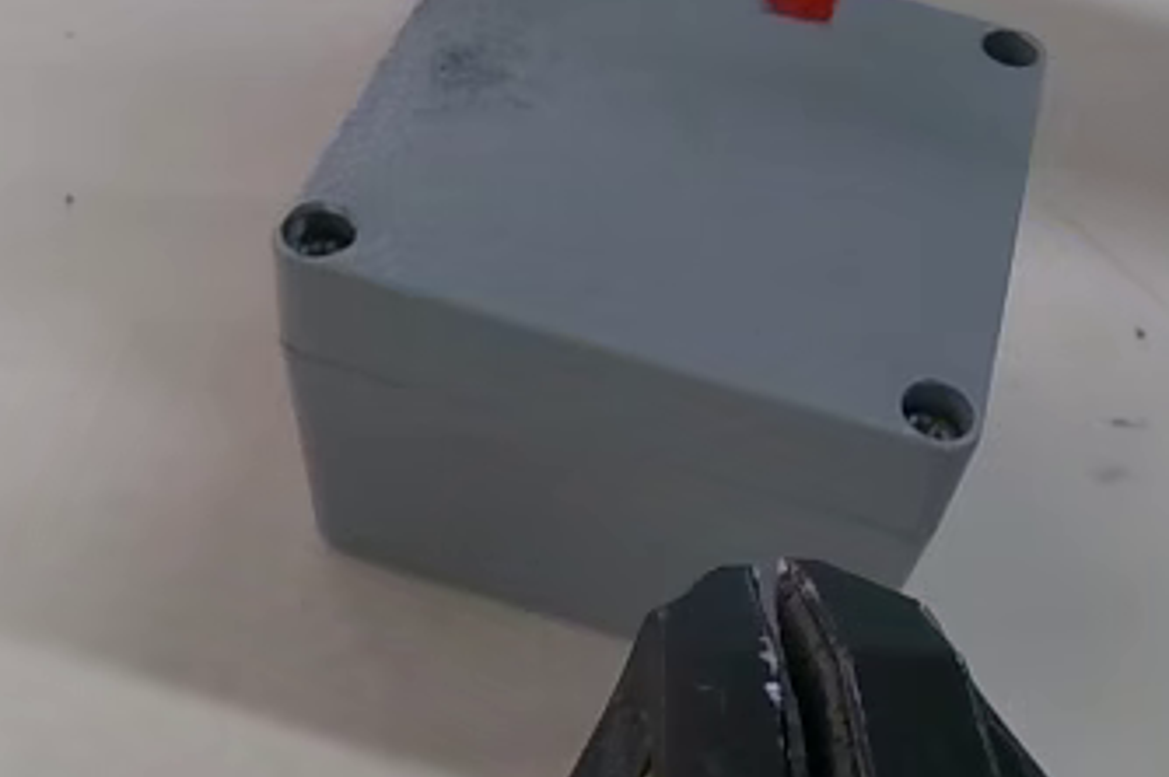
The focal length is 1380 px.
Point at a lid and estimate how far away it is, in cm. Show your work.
Position in the image: (673, 169)
Opposite edges: (354, 115), (1006, 292)
Size in pixels = sqrt((1006 - 354)**2 + (292 - 115)**2) = 676 px
Physical size ~ 7.4 cm
Distance from the camera = focal length * physical size / size in pixels = 1380 * 7.4 / 676 = 15.1 cm
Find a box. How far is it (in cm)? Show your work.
Position in the image: (607, 484)
Opposite edges: (307, 191), (988, 379)
Size in pixels = sqrt((988 - 307)**2 + (379 - 191)**2) = 706 px
Physical size ~ 7.4 cm
Distance from the camera = focal length * physical size / size in pixels = 1380 * 7.4 / 706 = 14.5 cm
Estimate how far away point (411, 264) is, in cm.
14.1
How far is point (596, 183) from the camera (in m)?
0.153
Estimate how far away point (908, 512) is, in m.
0.146
